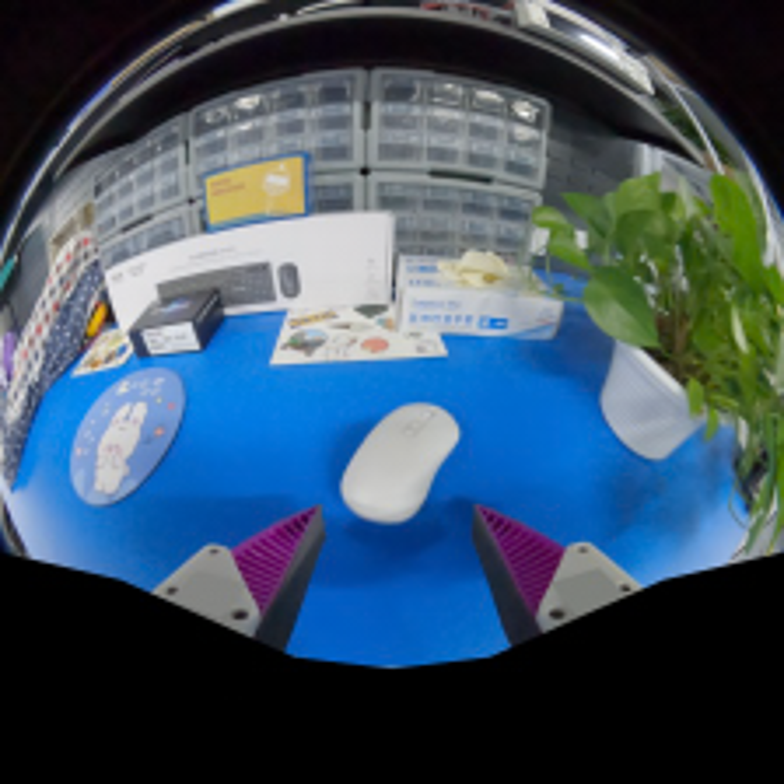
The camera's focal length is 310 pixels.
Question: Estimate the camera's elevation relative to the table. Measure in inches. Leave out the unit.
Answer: 8.4

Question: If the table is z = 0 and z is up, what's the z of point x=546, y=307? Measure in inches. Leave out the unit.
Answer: 2.1

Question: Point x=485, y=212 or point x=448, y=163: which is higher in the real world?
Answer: point x=448, y=163

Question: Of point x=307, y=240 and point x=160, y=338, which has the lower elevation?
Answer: point x=160, y=338

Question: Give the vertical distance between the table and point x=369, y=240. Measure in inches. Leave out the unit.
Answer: 4.1

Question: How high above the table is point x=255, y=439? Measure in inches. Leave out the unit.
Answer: 0.0

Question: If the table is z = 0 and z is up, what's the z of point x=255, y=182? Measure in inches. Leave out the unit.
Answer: 7.9

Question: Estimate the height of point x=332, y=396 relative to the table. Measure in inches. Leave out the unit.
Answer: 0.0

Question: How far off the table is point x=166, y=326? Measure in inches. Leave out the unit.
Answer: 1.9

